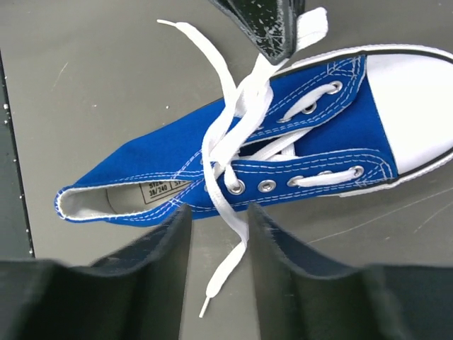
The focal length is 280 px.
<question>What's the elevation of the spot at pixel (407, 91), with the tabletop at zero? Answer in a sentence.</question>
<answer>Measured up from the tabletop, the spot at pixel (407, 91) is at 4.1 centimetres.</answer>
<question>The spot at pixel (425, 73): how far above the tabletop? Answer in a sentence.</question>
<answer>The spot at pixel (425, 73) is 3.9 centimetres above the tabletop.</answer>
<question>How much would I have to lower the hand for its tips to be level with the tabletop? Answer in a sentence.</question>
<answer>To bring its tips level with the tabletop, the hand must descend 6.9 centimetres.</answer>
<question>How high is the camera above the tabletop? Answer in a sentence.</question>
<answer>The lens's height over the tabletop is 21.0 centimetres.</answer>
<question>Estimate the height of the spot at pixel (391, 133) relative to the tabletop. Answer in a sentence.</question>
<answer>Measured up from the tabletop, the spot at pixel (391, 133) is at 4.3 centimetres.</answer>
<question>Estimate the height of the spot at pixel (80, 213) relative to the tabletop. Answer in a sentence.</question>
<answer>The spot at pixel (80, 213) is 6.8 centimetres above the tabletop.</answer>
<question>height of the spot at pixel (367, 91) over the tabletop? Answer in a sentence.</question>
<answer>Relative to the tabletop, the height of the spot at pixel (367, 91) is 4.0 centimetres.</answer>
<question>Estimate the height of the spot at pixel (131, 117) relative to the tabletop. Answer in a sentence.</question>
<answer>Measured up from the tabletop, the spot at pixel (131, 117) is at 0.0 centimetres.</answer>
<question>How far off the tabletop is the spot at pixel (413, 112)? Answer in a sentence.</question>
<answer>Measured up from the tabletop, the spot at pixel (413, 112) is at 4.2 centimetres.</answer>
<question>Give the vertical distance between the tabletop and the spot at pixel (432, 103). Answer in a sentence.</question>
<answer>Relative to the tabletop, the height of the spot at pixel (432, 103) is 4.1 centimetres.</answer>
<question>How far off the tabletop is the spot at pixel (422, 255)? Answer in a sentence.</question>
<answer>The spot at pixel (422, 255) is 0.0 centimetres above the tabletop.</answer>
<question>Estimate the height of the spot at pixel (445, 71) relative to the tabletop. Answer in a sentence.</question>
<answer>Relative to the tabletop, the height of the spot at pixel (445, 71) is 4.0 centimetres.</answer>
